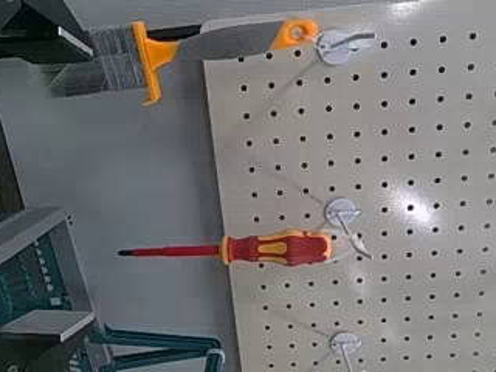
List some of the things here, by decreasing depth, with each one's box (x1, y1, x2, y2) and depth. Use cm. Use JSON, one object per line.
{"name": "white pegboard hook", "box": [330, 332, 363, 372], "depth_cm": 42.2}
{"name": "white pegboard hook", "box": [324, 198, 372, 259], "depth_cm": 37.7}
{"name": "white pegboard hook", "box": [315, 29, 375, 65], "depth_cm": 33.4}
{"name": "red yellow screwdriver", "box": [119, 229, 332, 267], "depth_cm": 29.5}

